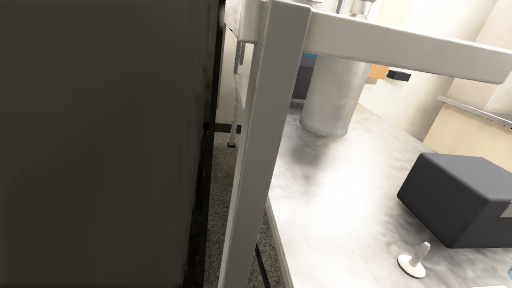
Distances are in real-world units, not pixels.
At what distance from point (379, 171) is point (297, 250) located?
705 mm

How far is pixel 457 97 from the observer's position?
9.595 ft

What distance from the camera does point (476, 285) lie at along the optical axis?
2.133ft

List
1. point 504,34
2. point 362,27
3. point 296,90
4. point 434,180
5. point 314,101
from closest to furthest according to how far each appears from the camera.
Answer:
point 362,27 < point 434,180 < point 314,101 < point 296,90 < point 504,34

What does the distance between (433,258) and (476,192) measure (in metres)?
0.232

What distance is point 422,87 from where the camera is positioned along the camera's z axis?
11.277 feet

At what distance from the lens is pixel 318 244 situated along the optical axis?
2.249 feet

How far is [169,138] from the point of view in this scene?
49.8 centimetres

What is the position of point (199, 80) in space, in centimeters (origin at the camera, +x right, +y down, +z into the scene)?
(-35.7, -40.1, 148.0)

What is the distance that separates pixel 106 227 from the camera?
202 mm

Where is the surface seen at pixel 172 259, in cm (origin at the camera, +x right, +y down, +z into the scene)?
(-26.3, 36.4, 73.9)

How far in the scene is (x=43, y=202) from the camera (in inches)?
4.72

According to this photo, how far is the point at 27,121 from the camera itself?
0.345ft

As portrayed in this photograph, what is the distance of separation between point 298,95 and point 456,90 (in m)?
2.360

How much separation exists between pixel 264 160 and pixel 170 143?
12.52 inches

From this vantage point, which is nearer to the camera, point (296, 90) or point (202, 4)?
point (202, 4)

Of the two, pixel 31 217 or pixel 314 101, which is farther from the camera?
pixel 314 101

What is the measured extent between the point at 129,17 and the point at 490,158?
3.558 meters

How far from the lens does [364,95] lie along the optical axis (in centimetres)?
336.6

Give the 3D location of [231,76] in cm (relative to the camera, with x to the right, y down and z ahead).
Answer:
(-31.0, -85.5, 297.2)

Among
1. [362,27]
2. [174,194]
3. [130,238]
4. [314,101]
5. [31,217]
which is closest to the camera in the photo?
[31,217]

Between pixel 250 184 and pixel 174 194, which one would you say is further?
pixel 174 194

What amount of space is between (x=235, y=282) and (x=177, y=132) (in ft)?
1.287
